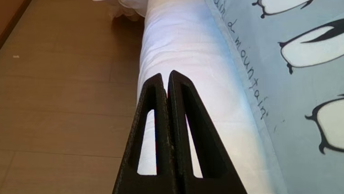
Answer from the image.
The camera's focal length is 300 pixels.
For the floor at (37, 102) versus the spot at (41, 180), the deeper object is the floor at (37, 102).
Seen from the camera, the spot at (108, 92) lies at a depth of 51.2 inches.
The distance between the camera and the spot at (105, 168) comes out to 40.7 inches.
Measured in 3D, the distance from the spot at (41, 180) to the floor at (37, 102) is 14.7 inches.
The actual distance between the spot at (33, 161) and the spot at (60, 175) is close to 4.4 inches.
